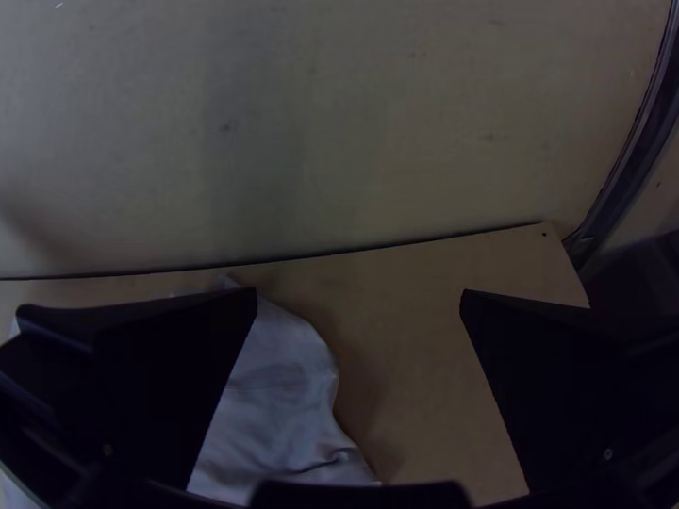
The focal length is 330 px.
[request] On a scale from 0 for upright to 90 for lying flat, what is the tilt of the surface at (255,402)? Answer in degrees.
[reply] 87
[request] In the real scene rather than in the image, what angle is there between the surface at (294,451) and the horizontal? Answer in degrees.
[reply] 25
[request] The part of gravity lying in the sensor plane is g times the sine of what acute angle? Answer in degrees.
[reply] 34
